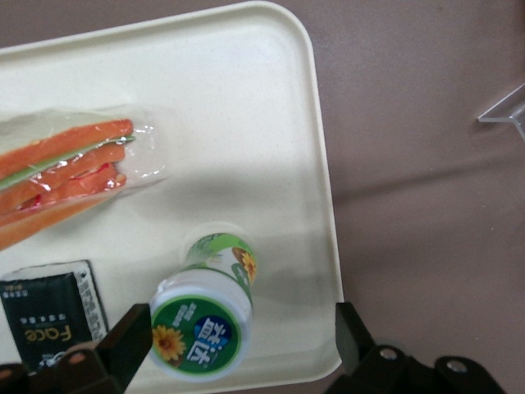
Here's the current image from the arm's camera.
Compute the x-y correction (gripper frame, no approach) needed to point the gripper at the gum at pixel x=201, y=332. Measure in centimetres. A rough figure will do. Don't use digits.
Two centimetres to the left and one centimetre down.
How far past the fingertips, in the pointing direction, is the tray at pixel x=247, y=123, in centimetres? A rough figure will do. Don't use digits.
Seven centimetres.
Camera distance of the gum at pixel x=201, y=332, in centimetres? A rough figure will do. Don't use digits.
Fifteen centimetres.
